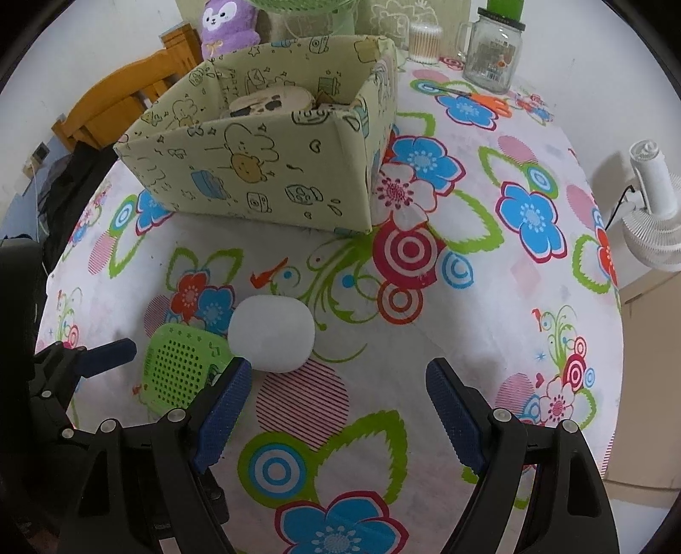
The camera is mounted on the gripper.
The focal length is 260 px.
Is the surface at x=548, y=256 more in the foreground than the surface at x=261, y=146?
No.

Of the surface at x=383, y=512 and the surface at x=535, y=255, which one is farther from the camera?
The surface at x=535, y=255.

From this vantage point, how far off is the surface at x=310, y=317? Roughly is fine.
15 cm.

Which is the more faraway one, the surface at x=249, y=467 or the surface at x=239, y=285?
The surface at x=239, y=285.

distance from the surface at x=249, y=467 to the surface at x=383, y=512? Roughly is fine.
9 cm.

